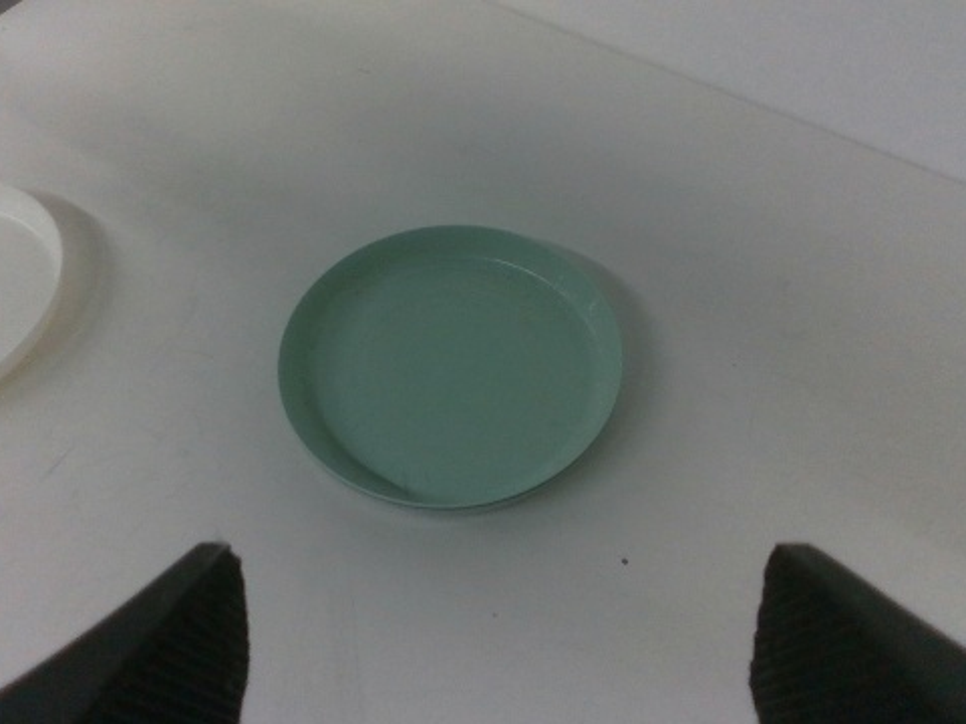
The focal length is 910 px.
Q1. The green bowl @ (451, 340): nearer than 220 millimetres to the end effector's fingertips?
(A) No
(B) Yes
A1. (A) No

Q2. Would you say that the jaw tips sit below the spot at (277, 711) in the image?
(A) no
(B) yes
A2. (A) no

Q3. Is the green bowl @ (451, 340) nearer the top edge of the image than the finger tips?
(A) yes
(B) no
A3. (A) yes

